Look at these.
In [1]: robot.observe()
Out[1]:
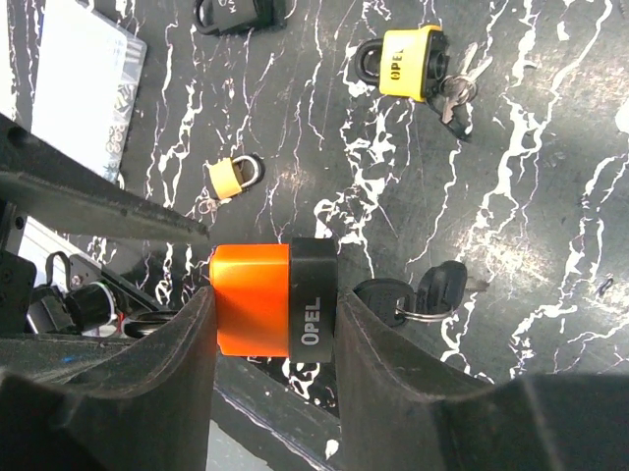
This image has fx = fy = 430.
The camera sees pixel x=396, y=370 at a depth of 7.8 cm.
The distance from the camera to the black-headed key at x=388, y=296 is 37.7 cm.
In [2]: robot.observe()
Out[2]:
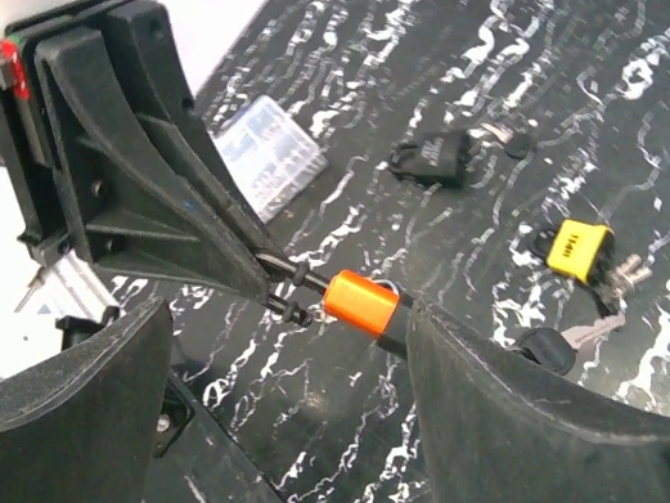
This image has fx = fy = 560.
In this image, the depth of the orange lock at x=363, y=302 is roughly 21.1 cm.
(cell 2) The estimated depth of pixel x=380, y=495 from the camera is 50.0 cm.
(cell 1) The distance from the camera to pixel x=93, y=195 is 15.1 cm.
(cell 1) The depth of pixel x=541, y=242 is 31.3 cm.
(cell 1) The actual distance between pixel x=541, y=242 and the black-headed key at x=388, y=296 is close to 12.5 cm.
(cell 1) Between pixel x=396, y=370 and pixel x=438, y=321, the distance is 30.2 cm.
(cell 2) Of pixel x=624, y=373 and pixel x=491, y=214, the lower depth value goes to pixel x=624, y=373.
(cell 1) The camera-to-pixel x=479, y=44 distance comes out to 30.6 cm.
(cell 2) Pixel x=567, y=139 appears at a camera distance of 55.0 cm.
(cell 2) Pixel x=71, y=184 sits 20.5 cm from the camera.
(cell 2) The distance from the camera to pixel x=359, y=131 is 67.4 cm.
